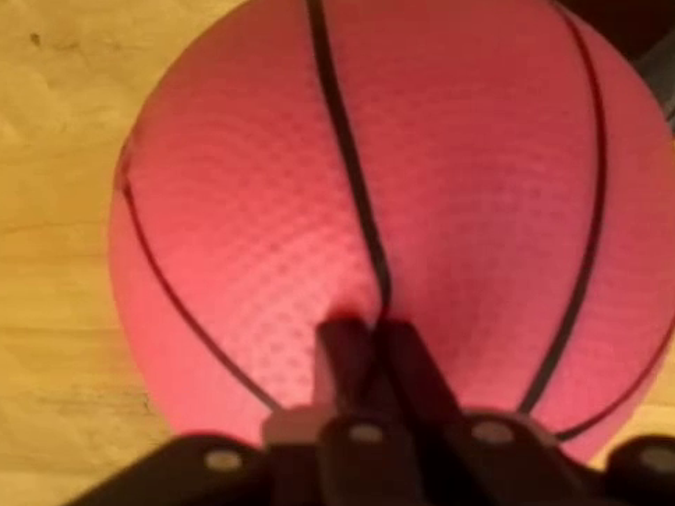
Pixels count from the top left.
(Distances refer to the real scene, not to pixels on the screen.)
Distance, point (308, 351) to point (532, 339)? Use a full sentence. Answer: The segment joining point (308, 351) and point (532, 339) has a length of 3.6 cm.
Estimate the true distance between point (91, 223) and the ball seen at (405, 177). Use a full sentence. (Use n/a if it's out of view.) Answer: distance from point (91, 223) to the ball seen at (405, 177) is roughly 29.9 cm
